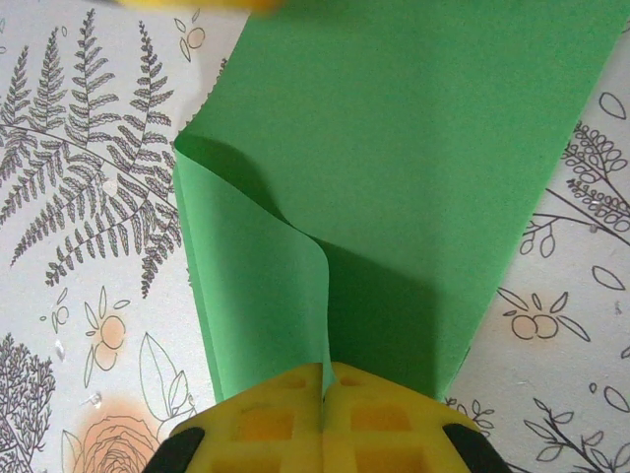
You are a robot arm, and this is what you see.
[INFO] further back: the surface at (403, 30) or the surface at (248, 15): The surface at (248, 15)
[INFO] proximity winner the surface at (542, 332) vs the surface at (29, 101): The surface at (542, 332)
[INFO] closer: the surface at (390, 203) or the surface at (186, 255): The surface at (390, 203)
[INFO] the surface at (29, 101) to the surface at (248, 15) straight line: 10.3 cm
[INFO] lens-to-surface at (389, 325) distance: 9.1 cm
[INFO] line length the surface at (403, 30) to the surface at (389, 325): 7.5 cm
